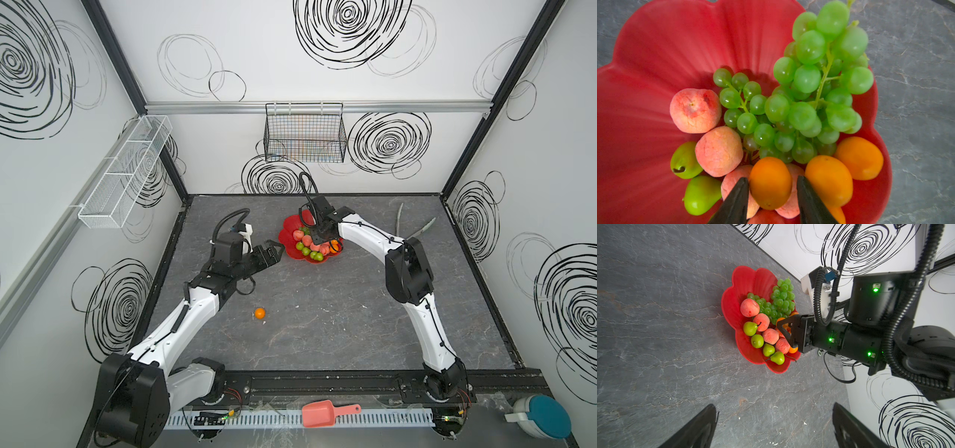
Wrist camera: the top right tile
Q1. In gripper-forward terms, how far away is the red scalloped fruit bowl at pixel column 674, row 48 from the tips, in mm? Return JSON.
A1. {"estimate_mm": 60}

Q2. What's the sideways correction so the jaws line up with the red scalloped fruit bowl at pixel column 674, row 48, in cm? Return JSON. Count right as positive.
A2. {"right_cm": -8.8}

